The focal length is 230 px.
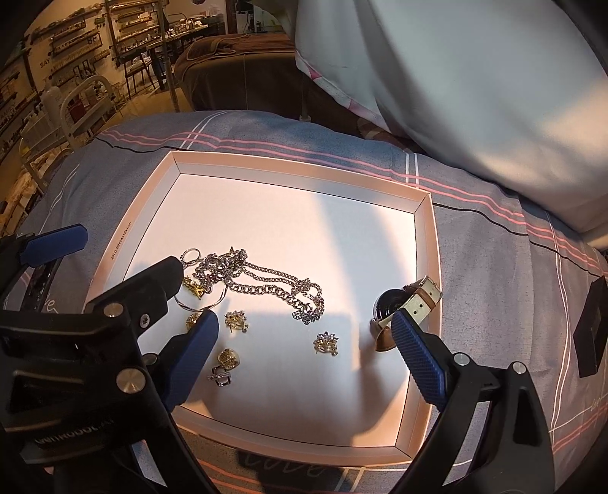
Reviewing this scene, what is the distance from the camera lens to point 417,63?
20.6cm

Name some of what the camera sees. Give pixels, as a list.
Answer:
- watch (405,306)

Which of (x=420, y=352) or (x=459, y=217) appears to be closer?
(x=420, y=352)

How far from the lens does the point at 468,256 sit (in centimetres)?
21.0

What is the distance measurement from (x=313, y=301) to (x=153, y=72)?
427.2 cm

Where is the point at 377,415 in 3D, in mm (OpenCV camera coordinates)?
(61, 138, 146)

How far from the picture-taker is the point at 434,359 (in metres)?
0.07

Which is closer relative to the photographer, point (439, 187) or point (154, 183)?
point (154, 183)

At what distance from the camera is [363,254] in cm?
21.5

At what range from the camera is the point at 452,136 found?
10.24 inches

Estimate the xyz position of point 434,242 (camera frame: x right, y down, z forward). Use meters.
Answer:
(0.118, -0.003, 0.185)

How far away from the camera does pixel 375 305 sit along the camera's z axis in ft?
0.62

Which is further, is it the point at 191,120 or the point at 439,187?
the point at 191,120

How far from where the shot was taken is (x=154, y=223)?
0.735 ft

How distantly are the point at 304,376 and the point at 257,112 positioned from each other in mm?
378

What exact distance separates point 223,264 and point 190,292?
4.0 cm

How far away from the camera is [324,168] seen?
0.22m

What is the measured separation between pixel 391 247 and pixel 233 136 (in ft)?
0.84
